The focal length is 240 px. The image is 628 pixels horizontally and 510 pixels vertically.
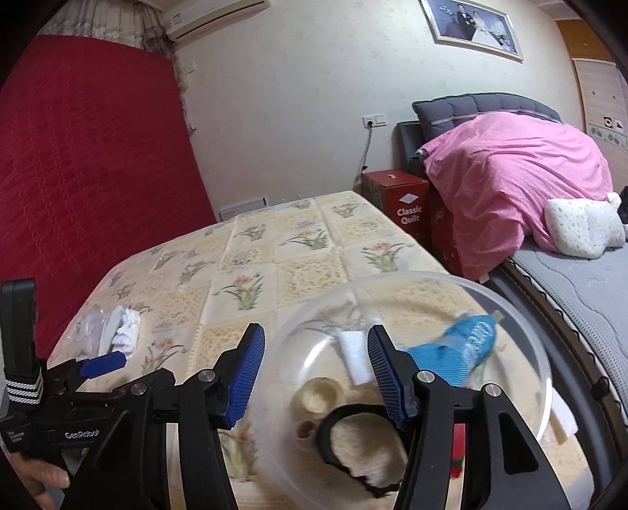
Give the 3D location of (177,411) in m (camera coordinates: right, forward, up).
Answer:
(-0.046, 0.060, -0.048)

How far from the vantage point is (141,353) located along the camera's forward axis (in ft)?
0.80

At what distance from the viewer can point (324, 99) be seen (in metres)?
1.42

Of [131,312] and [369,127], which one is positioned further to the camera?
[369,127]

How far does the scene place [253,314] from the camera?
0.28m

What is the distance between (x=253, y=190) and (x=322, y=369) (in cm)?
177.7

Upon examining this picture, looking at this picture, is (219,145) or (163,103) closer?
(163,103)

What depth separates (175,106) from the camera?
1.26 meters

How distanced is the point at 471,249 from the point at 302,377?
3.171ft

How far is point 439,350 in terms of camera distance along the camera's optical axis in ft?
0.42

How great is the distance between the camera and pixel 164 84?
3.526 feet

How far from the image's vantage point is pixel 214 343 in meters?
0.24

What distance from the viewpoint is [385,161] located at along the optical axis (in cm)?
162.8

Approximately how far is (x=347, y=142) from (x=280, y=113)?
1.754ft

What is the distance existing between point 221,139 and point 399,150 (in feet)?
4.38

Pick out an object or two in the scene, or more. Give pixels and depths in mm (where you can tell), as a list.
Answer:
- bed [530,165]
- clear plastic bowl [418,302]
- table [275,255]: 382 mm
- blue pouch [459,353]: 123 mm
- black band [353,432]

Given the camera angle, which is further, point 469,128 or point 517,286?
point 469,128

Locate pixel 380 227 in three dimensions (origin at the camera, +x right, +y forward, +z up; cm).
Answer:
(11.0, 39.3, 6.5)
